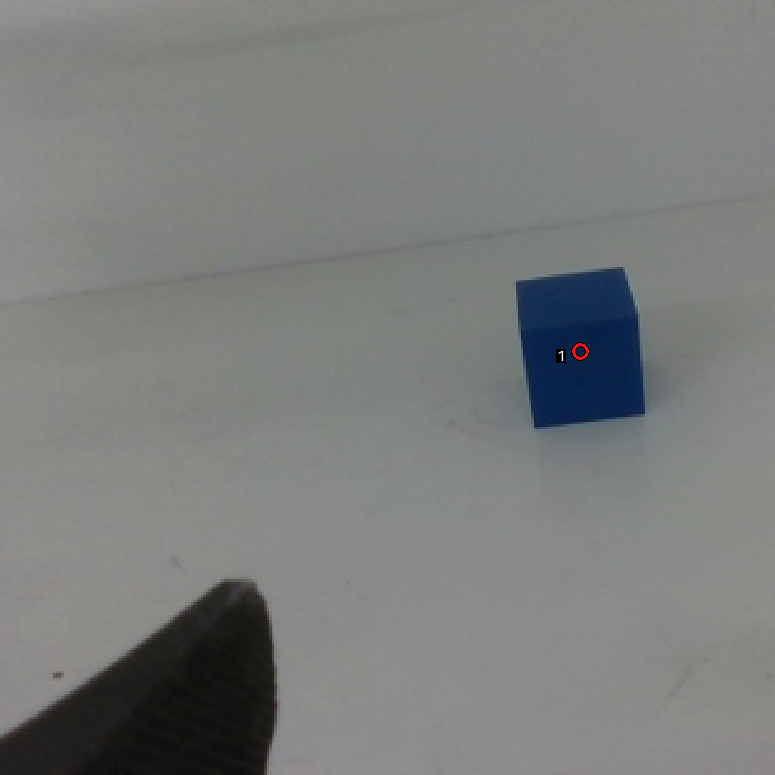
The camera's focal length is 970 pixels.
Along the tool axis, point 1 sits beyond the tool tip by 29 centimetres.
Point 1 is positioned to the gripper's right.
